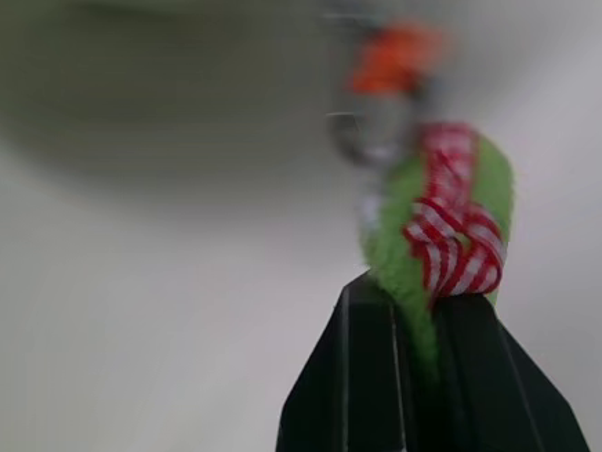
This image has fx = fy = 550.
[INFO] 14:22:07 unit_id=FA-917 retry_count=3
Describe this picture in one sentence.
Dark gripper fingers hold a fuzzy green item with a red and white striped bow, with a blurry metal clasp and a bit of orange beyond it, over a pale surface.
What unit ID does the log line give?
The unit ID in the log line is FA-917.
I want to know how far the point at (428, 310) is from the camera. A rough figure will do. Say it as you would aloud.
seven centimetres
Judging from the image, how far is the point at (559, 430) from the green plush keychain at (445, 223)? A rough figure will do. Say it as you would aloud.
three centimetres
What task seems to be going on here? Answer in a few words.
Gripping and moving a small keychain
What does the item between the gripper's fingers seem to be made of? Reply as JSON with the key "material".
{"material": "fabric"}
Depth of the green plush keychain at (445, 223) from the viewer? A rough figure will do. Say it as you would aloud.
seven centimetres
